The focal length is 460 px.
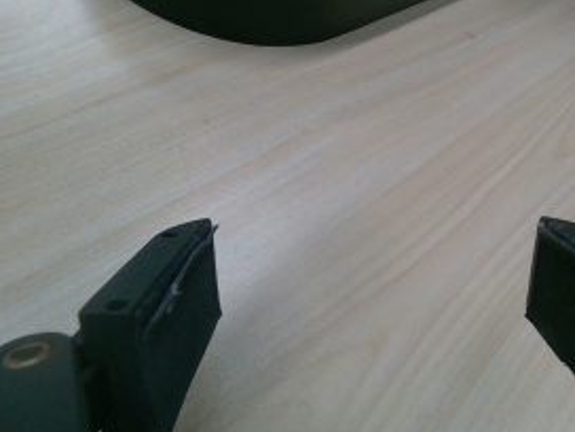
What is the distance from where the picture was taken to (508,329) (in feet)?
0.52

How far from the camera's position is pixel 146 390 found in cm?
6.8

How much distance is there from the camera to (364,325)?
146 mm

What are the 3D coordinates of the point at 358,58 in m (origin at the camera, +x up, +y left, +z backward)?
(0.072, -0.033, -0.208)

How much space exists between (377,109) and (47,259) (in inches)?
5.31

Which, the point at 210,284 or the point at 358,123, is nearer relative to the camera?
the point at 210,284

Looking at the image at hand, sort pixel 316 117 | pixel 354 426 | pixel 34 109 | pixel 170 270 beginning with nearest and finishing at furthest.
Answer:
pixel 170 270
pixel 354 426
pixel 34 109
pixel 316 117

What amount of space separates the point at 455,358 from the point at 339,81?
12.1 cm

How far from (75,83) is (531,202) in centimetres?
18.5

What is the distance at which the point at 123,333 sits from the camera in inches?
2.58

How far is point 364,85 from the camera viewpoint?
200 millimetres

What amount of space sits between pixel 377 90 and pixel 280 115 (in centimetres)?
5.0

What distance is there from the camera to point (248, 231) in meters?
0.15

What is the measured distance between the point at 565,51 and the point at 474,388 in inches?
8.69

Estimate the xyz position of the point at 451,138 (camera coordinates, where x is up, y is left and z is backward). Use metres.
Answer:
(0.034, -0.073, -0.198)

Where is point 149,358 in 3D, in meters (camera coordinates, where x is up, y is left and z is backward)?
(-0.021, 0.020, -0.068)

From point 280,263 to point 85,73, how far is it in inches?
3.76

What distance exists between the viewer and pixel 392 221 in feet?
0.55

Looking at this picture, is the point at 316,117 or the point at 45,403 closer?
the point at 45,403

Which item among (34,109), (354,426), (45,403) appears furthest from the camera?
(34,109)

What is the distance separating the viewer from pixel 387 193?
174 millimetres

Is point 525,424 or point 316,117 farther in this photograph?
point 316,117

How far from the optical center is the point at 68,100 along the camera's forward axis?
16.0 centimetres
